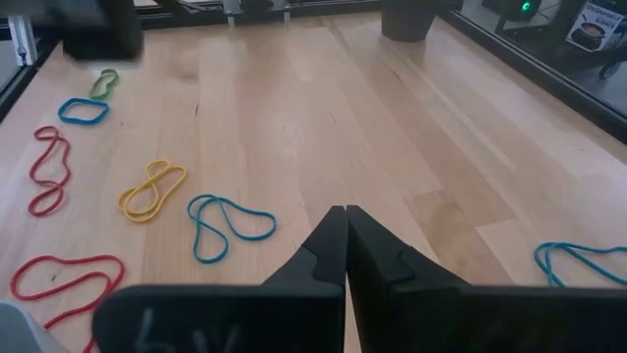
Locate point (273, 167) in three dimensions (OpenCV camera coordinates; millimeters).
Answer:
(-41, -8, 335)

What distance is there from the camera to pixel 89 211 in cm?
29.0

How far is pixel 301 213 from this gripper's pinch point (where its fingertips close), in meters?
0.186

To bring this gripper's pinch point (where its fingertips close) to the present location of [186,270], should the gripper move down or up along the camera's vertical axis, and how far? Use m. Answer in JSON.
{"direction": "down", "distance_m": 0.057}

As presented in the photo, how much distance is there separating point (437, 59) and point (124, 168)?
0.484 meters

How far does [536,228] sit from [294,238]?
0.218m

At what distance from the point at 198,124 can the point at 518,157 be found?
37.4cm

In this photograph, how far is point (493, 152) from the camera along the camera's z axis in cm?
35.9

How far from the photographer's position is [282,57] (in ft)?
1.691

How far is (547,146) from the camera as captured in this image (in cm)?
36.8

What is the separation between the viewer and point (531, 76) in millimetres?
479

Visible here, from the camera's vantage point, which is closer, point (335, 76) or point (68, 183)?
point (68, 183)

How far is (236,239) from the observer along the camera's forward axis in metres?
0.271

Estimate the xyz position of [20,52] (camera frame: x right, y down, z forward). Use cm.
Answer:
(-44.1, -18.4, 47.6)

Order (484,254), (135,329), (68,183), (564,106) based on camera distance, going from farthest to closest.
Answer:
1. (564,106)
2. (68,183)
3. (484,254)
4. (135,329)

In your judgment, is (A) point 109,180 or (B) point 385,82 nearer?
(A) point 109,180

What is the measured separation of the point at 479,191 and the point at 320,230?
0.914ft

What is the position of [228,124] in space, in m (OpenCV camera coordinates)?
(-0.103, -0.061, 0.387)

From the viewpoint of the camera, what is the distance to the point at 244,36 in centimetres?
57.2

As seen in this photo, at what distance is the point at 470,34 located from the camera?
587mm

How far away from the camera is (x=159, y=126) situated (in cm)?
38.1

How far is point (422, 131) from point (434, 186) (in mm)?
91

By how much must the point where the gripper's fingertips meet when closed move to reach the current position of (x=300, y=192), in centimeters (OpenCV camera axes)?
(-2.3, -0.1, 20.2)

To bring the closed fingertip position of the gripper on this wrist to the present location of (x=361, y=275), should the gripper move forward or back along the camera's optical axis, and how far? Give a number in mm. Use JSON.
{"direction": "back", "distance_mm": 29}

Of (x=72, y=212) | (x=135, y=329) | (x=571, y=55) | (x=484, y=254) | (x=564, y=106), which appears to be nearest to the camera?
(x=135, y=329)

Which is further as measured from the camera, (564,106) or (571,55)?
(571,55)

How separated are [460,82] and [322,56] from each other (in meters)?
0.218
